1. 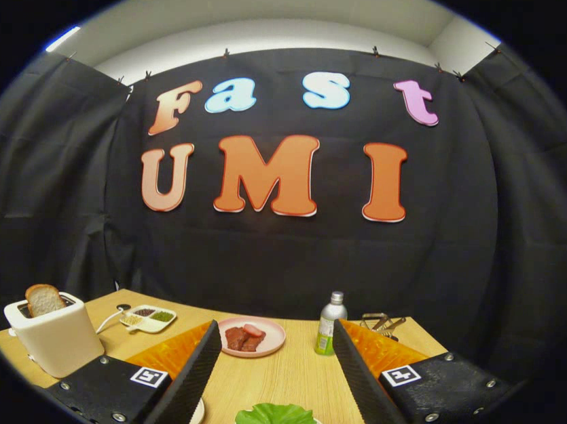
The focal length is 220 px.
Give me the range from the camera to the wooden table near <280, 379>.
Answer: roughly 31.5 centimeters
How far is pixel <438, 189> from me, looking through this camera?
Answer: roughly 67.1 centimeters
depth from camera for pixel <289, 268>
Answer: roughly 72.6 centimeters
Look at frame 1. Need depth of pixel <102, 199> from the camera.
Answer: roughly 88.9 centimeters
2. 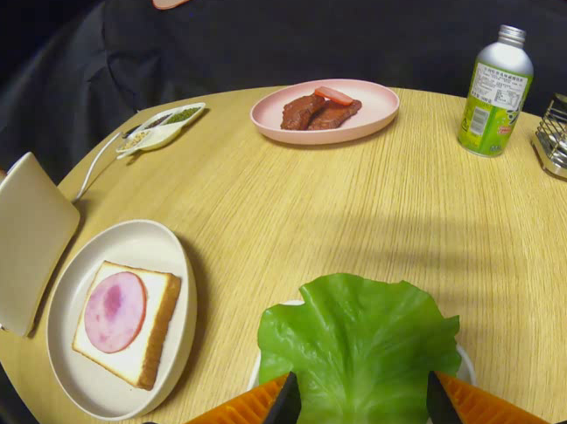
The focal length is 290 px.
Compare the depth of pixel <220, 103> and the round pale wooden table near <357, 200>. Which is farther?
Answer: pixel <220, 103>
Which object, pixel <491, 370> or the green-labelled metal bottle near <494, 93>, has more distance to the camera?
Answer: the green-labelled metal bottle near <494, 93>
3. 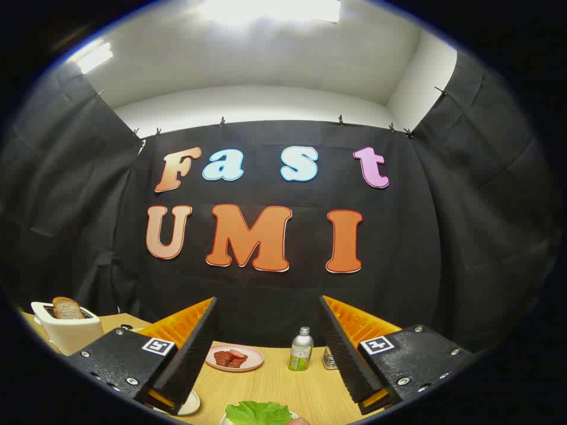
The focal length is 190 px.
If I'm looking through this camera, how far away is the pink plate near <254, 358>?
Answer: roughly 43.8 centimeters
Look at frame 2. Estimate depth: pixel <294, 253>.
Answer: roughly 23.5 centimeters
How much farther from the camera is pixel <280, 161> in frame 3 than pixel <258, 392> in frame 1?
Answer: 72.6 centimeters
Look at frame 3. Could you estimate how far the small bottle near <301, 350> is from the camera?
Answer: roughly 37.1 centimeters
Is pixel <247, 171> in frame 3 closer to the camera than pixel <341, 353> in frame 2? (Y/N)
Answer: N
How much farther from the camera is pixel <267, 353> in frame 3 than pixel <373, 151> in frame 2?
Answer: 19.5 centimeters
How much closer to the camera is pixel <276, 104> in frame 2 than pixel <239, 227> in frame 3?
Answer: 40.4 centimeters
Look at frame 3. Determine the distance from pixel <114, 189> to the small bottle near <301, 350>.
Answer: roughly 143.0 centimeters
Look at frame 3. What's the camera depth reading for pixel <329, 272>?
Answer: roughly 73.7 centimeters
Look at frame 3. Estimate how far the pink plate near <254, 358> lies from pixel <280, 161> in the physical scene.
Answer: roughly 101.8 centimeters
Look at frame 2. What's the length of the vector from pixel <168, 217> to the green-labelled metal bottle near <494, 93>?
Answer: roughly 36.6 centimeters
